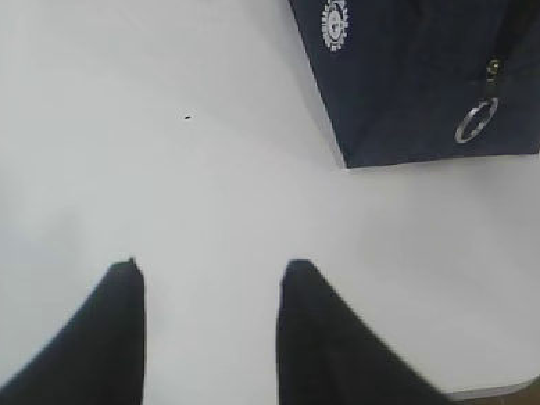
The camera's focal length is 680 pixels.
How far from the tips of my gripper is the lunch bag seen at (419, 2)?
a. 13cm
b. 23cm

b

